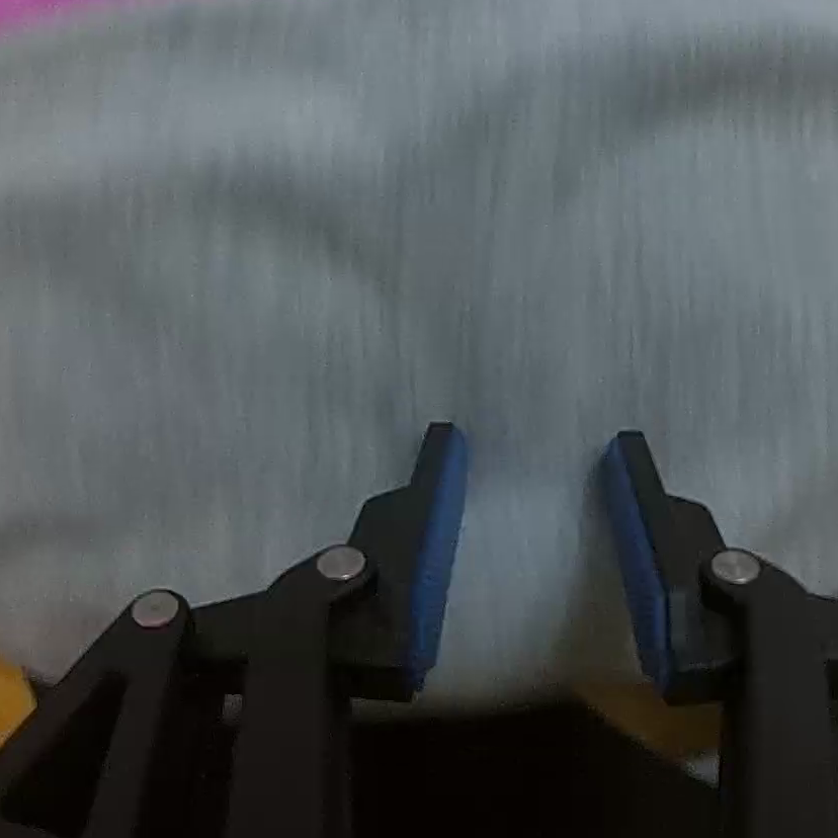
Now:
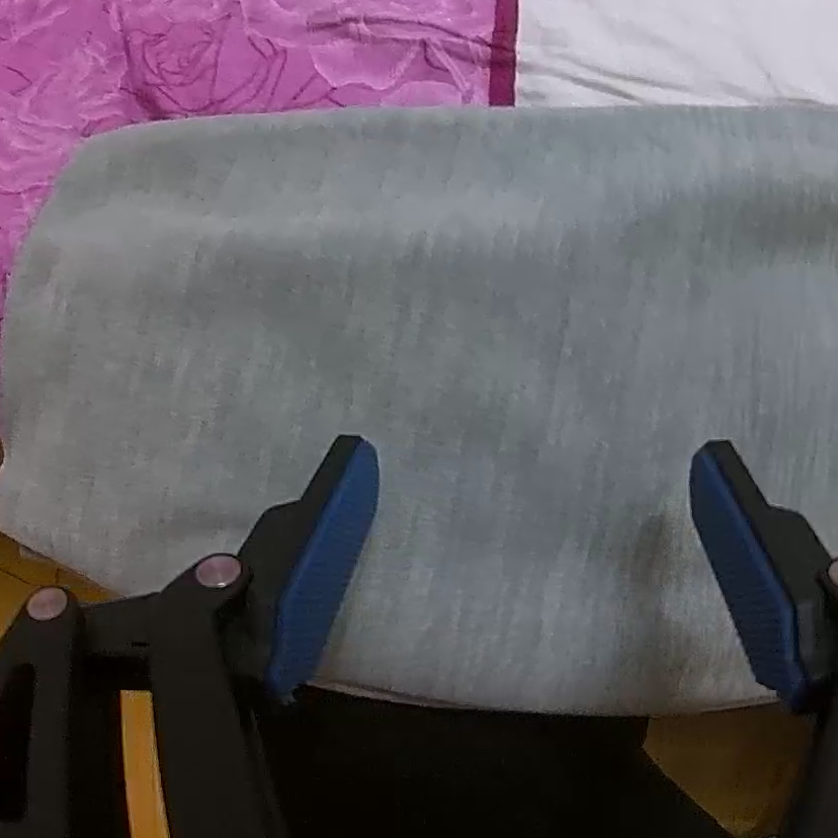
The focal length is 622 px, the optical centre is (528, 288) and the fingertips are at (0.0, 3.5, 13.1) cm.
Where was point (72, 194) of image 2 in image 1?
out of view
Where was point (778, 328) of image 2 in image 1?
[666, 217]
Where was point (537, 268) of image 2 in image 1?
[360, 178]
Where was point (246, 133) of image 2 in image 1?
[19, 53]
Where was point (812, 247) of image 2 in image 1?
[701, 116]
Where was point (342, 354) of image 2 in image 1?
[142, 312]
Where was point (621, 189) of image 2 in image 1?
[458, 66]
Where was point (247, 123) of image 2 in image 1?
[21, 40]
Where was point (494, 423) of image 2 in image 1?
[339, 375]
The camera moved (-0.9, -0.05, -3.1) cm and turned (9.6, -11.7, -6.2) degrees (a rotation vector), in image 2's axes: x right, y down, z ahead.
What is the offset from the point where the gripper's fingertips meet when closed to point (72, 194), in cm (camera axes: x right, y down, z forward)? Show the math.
In image 1: out of view, so can't triangulate
Depth by eye ≈ 14.9 cm
Right of the camera ≈ -13.7 cm
Down from the camera ≈ -2.8 cm
From the fingertips = (right, down, depth) - fingertips = (-13.7, -2.8, 14.9) - (0.0, 3.5, 13.1) = (-13.7, -6.3, 1.8) cm
Between the fingers? no
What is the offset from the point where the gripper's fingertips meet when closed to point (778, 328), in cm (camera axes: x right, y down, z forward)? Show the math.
In image 1: (666, 217)
Lens distortion: too large to triangulate
Depth by eye ≈ 15.3 cm
Right of the camera ≈ 6.6 cm
Down from the camera ≈ 1.0 cm
From the fingertips = (right, down, depth) - fingertips = (6.6, 1.0, 15.3) - (0.0, 3.5, 13.1) = (6.6, -2.5, 2.2) cm
Between the fingers? no
